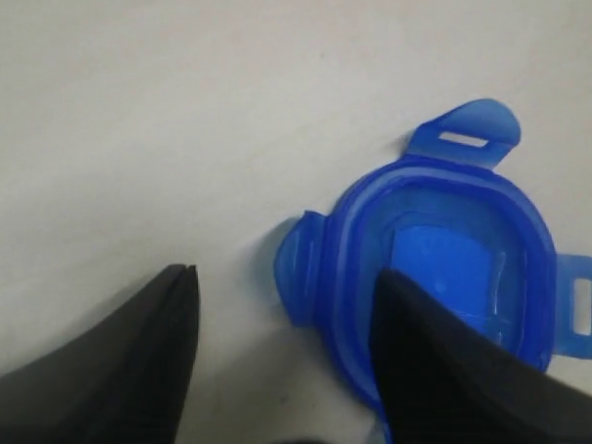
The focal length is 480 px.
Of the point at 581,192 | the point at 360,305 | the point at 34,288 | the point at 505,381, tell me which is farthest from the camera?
the point at 581,192

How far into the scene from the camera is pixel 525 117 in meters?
0.18

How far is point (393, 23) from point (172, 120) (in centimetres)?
8.5

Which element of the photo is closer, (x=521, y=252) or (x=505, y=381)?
(x=505, y=381)

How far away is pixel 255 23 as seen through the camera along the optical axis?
155mm

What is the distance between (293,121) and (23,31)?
8.2cm

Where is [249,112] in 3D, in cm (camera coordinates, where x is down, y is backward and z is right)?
(-3.5, -15.1, -1.5)

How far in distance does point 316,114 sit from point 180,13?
53 mm

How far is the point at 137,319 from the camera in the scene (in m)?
0.09

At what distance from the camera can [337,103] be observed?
6.29 inches

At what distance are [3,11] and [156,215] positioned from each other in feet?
0.24

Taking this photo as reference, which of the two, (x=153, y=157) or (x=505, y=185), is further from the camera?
(x=505, y=185)

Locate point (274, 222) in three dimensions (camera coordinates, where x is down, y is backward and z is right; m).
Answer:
(0.000, -0.151, -0.007)

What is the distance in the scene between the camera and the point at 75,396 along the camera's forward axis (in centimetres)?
6.6

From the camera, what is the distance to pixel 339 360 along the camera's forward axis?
0.480ft

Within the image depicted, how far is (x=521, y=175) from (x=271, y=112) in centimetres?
9.5

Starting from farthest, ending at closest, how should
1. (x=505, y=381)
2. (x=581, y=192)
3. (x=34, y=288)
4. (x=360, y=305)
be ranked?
(x=581, y=192) → (x=360, y=305) → (x=34, y=288) → (x=505, y=381)

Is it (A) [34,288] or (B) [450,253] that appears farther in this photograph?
(B) [450,253]

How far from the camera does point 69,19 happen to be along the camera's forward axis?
14.0 centimetres

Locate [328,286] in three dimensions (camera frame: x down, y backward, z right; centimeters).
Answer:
(2.0, -14.7, 1.0)

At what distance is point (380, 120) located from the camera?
163mm

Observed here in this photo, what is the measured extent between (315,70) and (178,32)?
45 mm

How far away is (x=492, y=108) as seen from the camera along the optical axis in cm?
15.7
